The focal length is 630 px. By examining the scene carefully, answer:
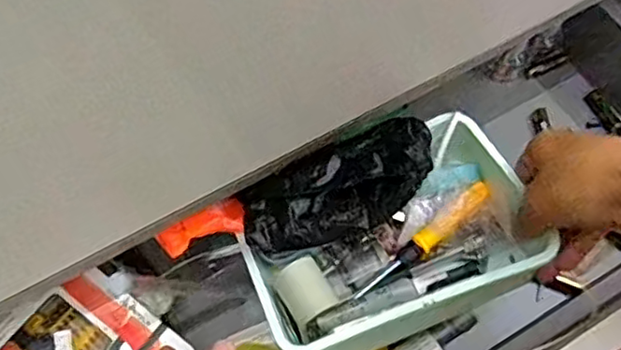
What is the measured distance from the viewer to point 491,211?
0.481 metres

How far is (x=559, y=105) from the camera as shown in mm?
734

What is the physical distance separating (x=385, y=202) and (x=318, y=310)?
91 mm

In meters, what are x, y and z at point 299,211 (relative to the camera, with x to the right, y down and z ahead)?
(-0.008, 0.026, 0.455)

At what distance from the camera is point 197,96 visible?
2.346ft

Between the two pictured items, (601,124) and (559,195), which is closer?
(559,195)

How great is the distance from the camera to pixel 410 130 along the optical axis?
1.497 ft

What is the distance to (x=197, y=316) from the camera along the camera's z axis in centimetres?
57.9

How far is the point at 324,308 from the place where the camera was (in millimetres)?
451

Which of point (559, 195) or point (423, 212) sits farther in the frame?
point (423, 212)

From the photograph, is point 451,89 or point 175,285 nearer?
point 175,285

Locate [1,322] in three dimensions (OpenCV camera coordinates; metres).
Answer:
(-0.239, 0.114, 0.488)

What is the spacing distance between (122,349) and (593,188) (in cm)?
35.6

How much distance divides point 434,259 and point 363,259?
5.4cm

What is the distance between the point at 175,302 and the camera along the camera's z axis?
57.2 centimetres

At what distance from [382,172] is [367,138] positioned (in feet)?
0.134

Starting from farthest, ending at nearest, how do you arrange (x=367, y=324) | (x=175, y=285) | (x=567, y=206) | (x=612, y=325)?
(x=612, y=325) > (x=175, y=285) > (x=367, y=324) > (x=567, y=206)

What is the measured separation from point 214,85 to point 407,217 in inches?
13.05

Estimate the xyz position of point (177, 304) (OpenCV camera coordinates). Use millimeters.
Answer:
(-121, 117, 572)

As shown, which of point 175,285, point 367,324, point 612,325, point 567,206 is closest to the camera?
point 567,206

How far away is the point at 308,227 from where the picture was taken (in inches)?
17.78

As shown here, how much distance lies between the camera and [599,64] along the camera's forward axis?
0.726 meters

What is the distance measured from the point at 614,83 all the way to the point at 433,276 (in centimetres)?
39.7
